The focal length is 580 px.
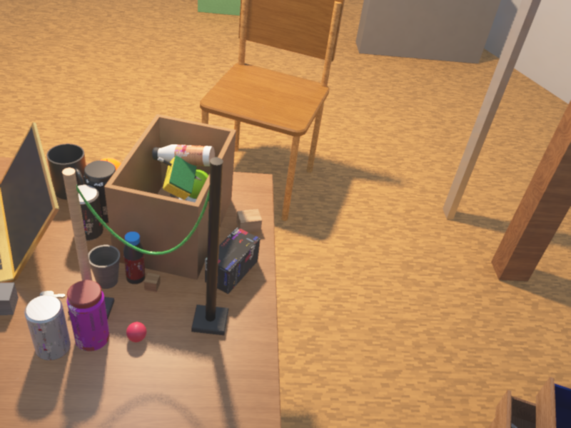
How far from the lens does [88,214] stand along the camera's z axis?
4.311 feet

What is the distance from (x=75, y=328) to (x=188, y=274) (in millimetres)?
288

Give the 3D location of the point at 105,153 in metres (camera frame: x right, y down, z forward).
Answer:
(-0.839, -0.285, 2.700)

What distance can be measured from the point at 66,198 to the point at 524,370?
161.2 centimetres

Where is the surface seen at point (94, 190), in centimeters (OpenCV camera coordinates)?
(-43.7, -5.3, 132.2)

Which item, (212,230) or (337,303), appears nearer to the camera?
(212,230)

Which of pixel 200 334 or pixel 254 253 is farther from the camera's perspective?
pixel 254 253

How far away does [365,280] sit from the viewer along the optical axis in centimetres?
226.6

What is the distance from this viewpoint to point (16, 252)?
4.157 ft

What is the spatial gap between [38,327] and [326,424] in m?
1.04

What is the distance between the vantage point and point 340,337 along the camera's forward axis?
2.04 m

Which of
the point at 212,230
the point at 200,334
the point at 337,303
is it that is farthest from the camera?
the point at 337,303

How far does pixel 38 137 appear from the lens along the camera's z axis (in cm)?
135.1

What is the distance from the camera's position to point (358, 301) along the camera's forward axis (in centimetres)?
218.1

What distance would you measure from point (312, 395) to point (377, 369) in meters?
0.26

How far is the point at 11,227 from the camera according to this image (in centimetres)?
132.2

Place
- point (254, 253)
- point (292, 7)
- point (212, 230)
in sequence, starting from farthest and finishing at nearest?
point (292, 7) > point (254, 253) > point (212, 230)

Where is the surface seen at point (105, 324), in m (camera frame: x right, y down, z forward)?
(-0.350, 0.216, 1.127)

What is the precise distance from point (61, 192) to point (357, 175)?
1619mm

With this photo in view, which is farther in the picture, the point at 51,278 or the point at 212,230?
the point at 51,278

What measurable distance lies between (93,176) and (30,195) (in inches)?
5.52

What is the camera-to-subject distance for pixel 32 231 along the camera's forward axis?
4.036 feet

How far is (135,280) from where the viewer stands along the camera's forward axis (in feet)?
4.19
